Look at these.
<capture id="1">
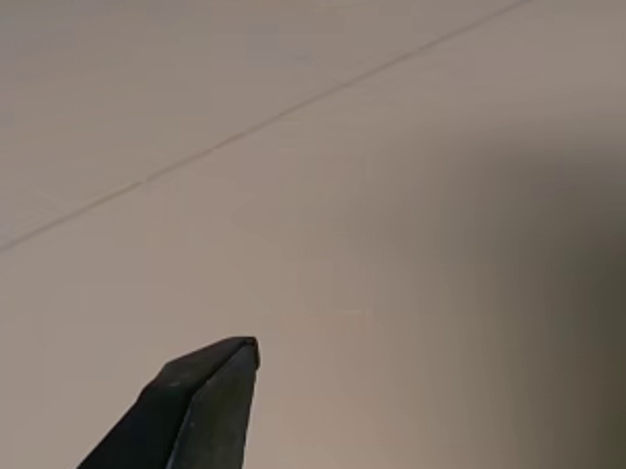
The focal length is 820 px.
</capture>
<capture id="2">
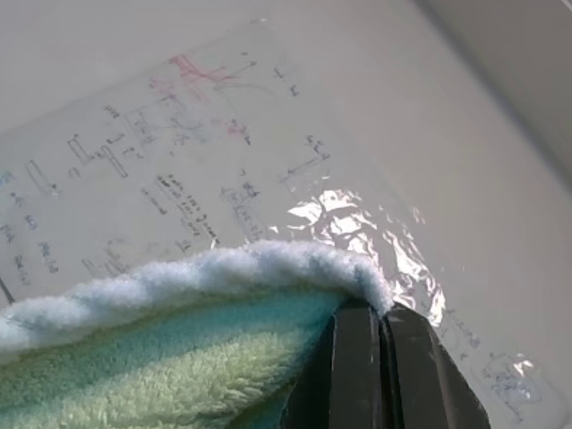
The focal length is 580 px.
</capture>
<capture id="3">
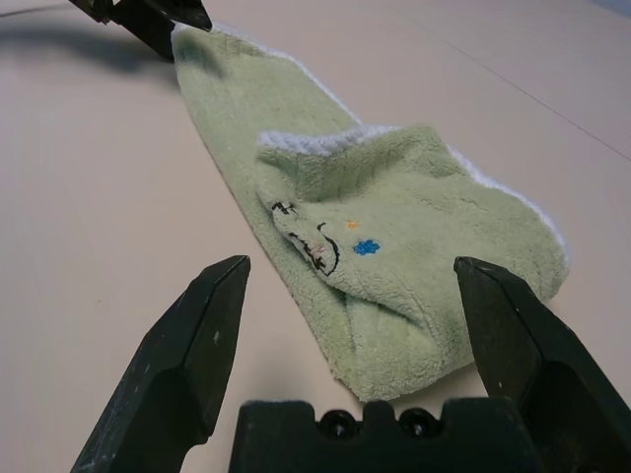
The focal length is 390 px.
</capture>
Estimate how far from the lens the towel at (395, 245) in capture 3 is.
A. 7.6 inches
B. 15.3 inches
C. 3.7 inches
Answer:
A.
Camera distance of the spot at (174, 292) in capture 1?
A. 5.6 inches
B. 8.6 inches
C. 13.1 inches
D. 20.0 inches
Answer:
C.
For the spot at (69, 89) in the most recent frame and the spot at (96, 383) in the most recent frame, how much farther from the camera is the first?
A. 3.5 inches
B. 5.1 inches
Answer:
B.
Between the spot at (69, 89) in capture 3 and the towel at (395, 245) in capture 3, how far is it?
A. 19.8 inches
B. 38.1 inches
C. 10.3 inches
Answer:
C.
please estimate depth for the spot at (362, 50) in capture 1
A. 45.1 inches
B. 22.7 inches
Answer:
B.
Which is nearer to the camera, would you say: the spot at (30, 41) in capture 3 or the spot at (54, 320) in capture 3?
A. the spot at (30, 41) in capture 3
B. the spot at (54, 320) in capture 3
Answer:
B.
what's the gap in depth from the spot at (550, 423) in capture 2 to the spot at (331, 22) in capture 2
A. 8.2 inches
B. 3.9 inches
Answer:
A.
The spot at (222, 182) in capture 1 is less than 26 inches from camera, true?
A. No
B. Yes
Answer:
B.
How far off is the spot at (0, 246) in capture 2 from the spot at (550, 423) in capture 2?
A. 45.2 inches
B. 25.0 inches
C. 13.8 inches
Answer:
A.
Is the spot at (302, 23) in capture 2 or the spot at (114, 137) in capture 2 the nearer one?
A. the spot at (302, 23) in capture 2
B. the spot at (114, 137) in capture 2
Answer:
B.
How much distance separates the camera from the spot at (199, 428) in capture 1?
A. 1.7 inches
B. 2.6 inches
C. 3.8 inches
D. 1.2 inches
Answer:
C.
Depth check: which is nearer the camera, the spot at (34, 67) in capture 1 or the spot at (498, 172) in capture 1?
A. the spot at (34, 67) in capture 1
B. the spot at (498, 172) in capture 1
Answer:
B.
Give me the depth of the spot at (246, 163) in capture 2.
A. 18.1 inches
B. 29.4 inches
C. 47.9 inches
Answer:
C.
